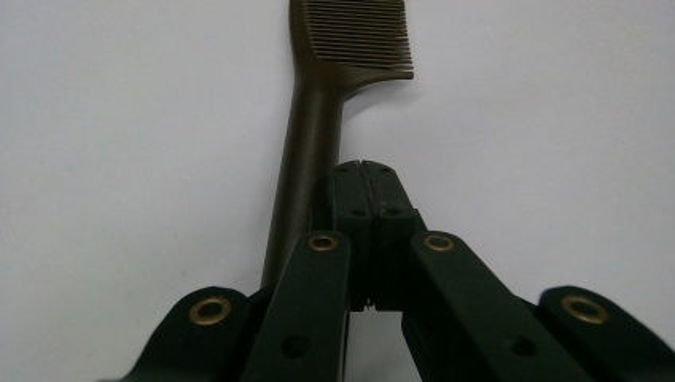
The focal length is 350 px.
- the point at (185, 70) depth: 145 millimeters
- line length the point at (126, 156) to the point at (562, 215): 159 millimeters
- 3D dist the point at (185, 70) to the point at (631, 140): 181 millimeters
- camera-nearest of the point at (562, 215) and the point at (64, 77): The point at (562, 215)
